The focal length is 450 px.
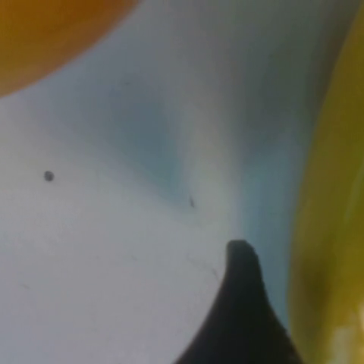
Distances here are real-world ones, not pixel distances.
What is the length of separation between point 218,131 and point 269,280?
2.00 inches

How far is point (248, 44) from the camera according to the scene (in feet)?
0.411

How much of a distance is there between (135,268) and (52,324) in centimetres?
3.5

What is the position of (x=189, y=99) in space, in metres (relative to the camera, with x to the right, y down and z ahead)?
(0.002, -0.023, 0.129)

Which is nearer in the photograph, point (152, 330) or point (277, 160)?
point (277, 160)

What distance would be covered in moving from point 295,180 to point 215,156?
2.5cm

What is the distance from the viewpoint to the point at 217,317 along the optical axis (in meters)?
0.081

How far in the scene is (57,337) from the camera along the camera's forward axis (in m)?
0.155

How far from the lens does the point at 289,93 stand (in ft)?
0.419

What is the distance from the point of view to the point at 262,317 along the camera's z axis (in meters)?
0.080

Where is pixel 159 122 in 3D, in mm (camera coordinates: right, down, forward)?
(-7, -17, 130)

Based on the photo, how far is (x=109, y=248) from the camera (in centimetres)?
14.8

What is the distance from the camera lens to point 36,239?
14.7 cm

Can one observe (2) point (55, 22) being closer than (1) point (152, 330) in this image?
Yes

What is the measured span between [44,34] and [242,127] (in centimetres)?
5.9

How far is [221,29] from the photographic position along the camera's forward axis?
125 millimetres

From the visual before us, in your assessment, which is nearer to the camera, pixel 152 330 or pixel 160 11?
pixel 160 11
